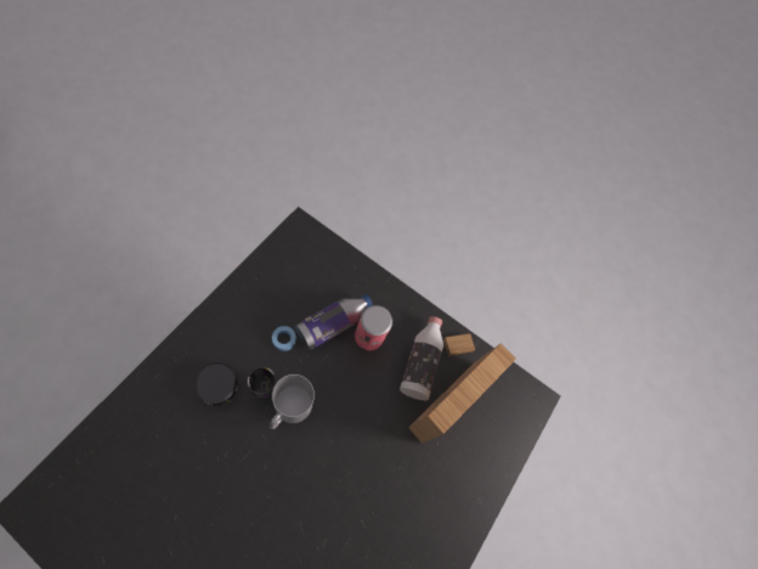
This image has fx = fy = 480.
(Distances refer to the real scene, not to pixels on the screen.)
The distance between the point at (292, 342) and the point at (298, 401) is 128 mm.
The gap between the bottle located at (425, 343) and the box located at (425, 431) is 14 mm.
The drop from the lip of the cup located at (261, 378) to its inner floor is 68 mm.
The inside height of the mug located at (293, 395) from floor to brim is 97 mm.
